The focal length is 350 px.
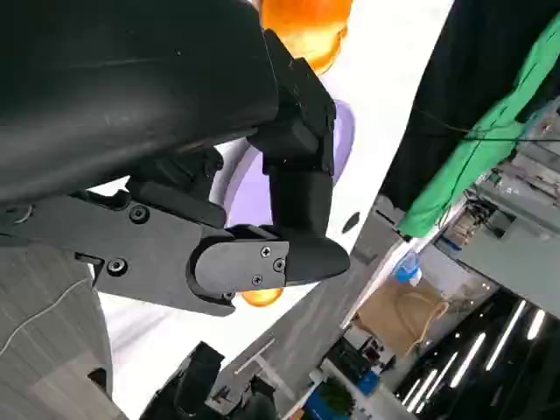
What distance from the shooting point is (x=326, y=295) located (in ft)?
13.017

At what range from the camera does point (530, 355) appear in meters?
3.895

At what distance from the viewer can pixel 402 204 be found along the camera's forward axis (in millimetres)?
909

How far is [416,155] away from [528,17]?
325 mm

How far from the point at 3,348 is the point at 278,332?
2876 mm

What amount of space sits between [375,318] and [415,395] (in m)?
4.970

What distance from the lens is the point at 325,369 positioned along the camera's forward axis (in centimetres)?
664.2

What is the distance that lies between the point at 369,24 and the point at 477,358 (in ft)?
18.435

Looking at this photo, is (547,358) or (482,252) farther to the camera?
(547,358)

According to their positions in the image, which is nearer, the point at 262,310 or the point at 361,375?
the point at 262,310

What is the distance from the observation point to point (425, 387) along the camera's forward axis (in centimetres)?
522.9

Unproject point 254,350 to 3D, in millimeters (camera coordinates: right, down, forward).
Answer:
(-298, 1366, 3362)

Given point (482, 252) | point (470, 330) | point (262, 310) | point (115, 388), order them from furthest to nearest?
1. point (470, 330)
2. point (482, 252)
3. point (262, 310)
4. point (115, 388)

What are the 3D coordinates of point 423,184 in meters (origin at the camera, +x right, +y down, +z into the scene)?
(0.341, -0.067, 0.843)

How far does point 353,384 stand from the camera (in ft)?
21.082

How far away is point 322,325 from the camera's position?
4796mm

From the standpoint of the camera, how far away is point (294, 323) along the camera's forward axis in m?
3.704

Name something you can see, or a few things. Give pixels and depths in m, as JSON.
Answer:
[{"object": "plate", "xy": [248, 192], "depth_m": 0.360}]
